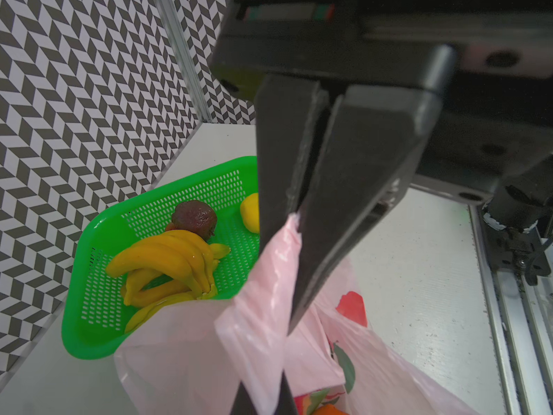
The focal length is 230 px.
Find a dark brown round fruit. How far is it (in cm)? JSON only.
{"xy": [194, 215], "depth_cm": 43.5}
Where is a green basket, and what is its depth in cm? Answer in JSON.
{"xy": [80, 321], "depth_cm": 33.6}
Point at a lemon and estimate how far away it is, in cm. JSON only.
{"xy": [250, 212], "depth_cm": 44.0}
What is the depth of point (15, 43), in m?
0.369
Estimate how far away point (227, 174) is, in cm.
46.7
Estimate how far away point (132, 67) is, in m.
0.551
